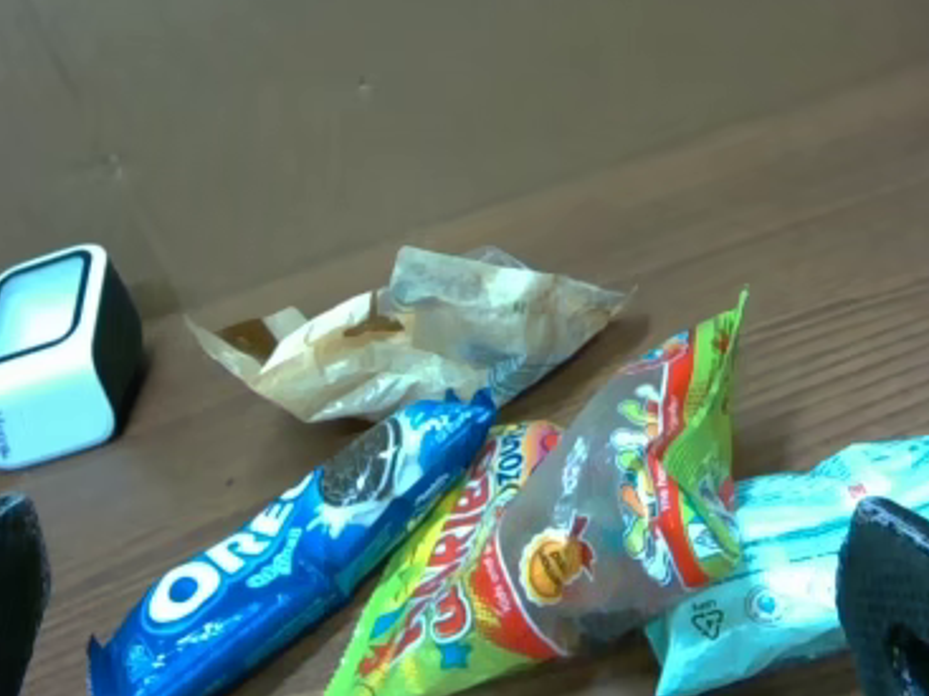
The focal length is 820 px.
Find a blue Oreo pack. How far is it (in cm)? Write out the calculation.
Pixel: (246, 596)
Edge pixels: (265, 508), (336, 607)
Apparent size = sqrt((336 - 265)**2 + (607 - 508)**2) = 122 px
Real size ~ 5.0 cm
Depth = focal length * real size / apparent size = 820 * 5.0 / 122 = 33.6 cm
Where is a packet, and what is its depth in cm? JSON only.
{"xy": [532, 575], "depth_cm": 25.2}
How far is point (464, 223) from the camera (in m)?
0.62
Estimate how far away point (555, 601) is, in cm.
24.9
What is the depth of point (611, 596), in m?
0.24
